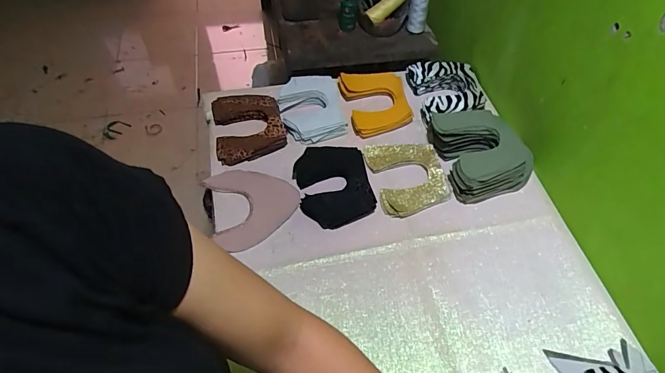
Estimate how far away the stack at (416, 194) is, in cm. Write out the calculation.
Endpoints: (381, 144), (408, 216)
True size ≈ 14.2 cm
Apparent size = √((408 − 381)² + (216 − 144)²) = 77 px
Focal length ≈ 410 px
Distance from the camera = focal length × true size ÷ apparent size = 410 × 14.2 ÷ 77 = 75.6 cm
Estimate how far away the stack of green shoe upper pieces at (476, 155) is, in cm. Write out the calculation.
Endpoints: (436, 152), (532, 153)
True size ≈ 17.8 cm
Apparent size = √((532 − 436)² + (153 − 152)²) = 96 px
Distance from the camera = focal length × true size ÷ apparent size = 410 × 17.8 ÷ 96 = 76.0 cm
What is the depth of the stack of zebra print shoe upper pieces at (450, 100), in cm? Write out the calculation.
Endpoints: (413, 94), (475, 74)
True size ≈ 13.9 cm
Apparent size = √((475 − 413)² + (94 − 74)²) = 65 px
Distance from the camera = focal length × true size ÷ apparent size = 410 × 13.9 ÷ 65 = 87.7 cm
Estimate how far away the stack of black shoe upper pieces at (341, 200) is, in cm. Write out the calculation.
Endpoints: (292, 178), (368, 178)
True size ≈ 13.6 cm
Apparent size = 368 − 292 = 76 px
Distance from the camera = focal length × true size ÷ apparent size = 410 × 13.6 ÷ 76 = 73.4 cm
